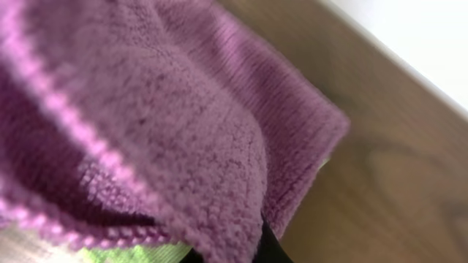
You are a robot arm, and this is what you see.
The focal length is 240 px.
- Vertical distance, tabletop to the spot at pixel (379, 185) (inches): 0.0
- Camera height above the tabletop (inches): 6.9
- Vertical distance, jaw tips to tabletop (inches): 3.1
